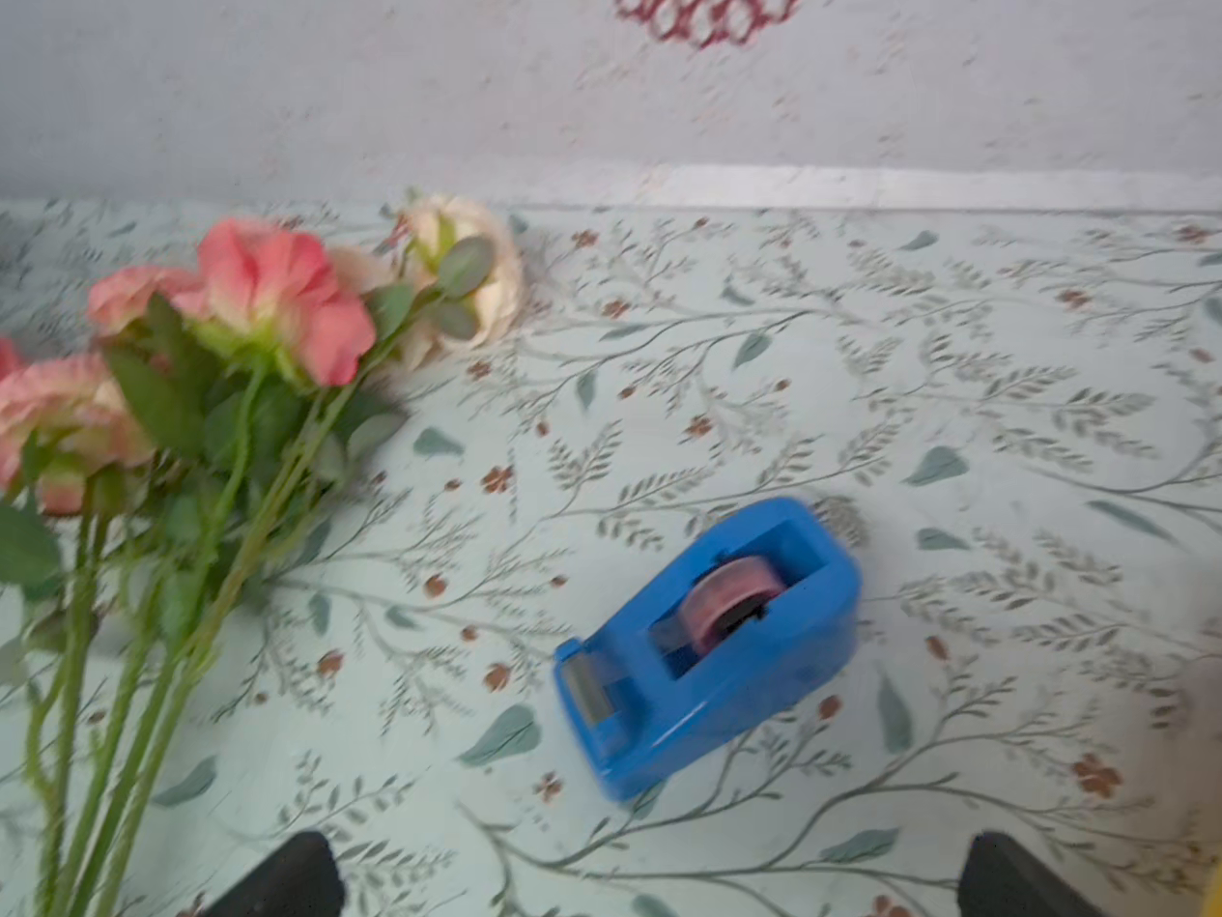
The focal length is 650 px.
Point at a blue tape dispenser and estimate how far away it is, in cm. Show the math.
Pixel: (728, 639)
Endpoints: (577, 733), (846, 553)
Size in pixels = sqrt((846 - 577)^2 + (733 - 553)^2) = 324 px
Actual size: about 11.2 cm
Distance = focal length * actual size / size in pixels = 650 * 11.2 / 324 = 22.5 cm
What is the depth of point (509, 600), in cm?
29.7
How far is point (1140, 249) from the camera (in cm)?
37.9
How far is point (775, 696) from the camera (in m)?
0.24
